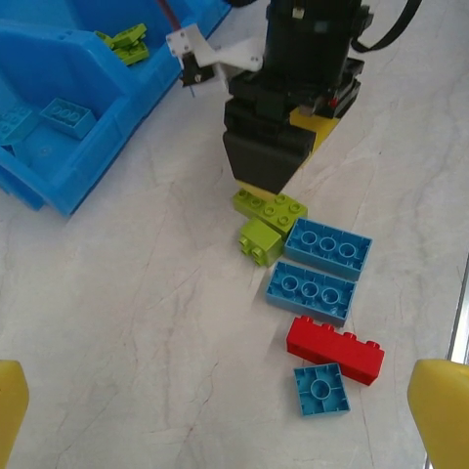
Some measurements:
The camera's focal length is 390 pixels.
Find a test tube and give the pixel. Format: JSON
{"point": null}
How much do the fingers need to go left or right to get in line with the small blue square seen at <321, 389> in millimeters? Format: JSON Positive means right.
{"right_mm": 74}
